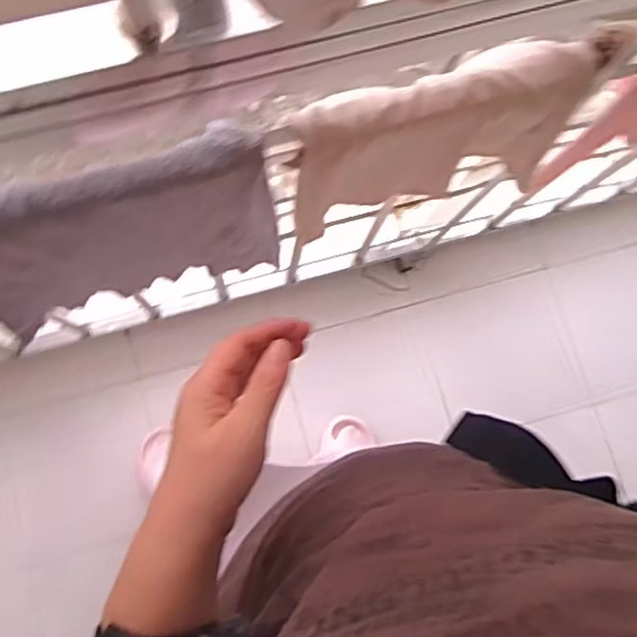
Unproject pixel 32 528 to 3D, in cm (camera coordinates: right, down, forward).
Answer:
(-61.3, 44.7, 141.3)

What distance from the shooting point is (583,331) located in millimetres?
1503

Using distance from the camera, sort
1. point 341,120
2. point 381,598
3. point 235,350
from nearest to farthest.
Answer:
point 381,598 < point 235,350 < point 341,120

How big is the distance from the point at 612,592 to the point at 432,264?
1234mm

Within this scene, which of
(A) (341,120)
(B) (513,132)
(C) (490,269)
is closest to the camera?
(A) (341,120)

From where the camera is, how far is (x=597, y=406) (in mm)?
1490

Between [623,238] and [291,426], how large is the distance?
0.825m

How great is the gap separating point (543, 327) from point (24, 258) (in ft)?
3.854

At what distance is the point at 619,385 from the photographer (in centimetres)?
149.6

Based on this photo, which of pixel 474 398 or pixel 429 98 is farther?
pixel 474 398

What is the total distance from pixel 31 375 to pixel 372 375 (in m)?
0.727

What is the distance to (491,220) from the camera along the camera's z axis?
1.281 metres

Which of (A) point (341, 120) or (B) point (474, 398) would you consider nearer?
(A) point (341, 120)

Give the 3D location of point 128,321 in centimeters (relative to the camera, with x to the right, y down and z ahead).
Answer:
(-34.9, 0.4, 120.0)

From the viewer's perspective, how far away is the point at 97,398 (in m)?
1.421

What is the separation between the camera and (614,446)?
4.875 feet

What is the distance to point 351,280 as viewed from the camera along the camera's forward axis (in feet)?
4.674

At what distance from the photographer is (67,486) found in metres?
1.430

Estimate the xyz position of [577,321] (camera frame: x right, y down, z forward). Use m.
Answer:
(0.556, 0.002, 1.502)

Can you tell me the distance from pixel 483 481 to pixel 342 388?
104.2 centimetres

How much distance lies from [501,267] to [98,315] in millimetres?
854

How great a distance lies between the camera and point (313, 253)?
1.217 m

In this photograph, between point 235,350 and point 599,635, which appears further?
point 235,350
